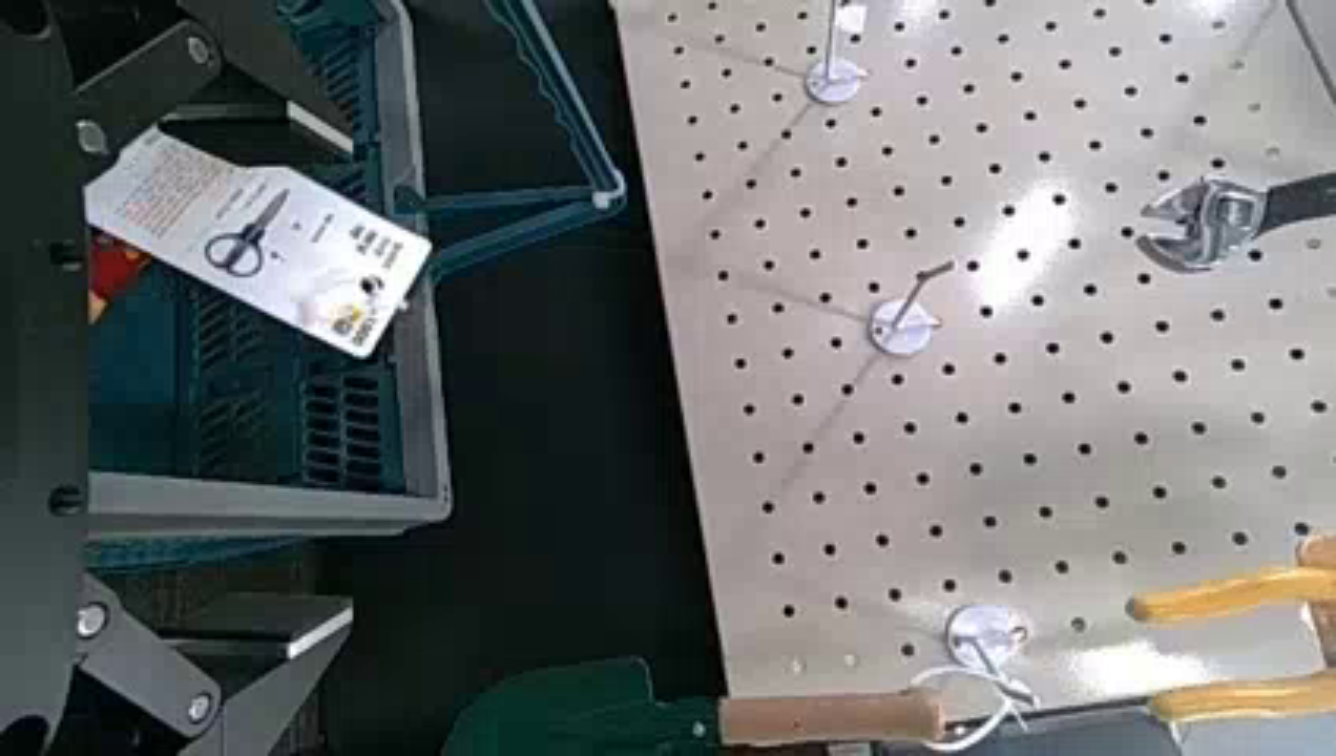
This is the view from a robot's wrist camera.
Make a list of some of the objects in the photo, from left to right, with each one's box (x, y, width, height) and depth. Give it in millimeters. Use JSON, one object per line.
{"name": "teal plastic basket", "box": [85, 0, 321, 570], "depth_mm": 374}
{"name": "beige metal pegboard", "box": [618, 0, 718, 709], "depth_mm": 392}
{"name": "metal pegboard hook", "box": [807, 0, 60, 104], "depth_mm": 444}
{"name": "metal pegboard hook", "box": [870, 258, 85, 98], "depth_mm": 398}
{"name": "yellow handled tool", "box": [1128, 539, 208, 185], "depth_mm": 261}

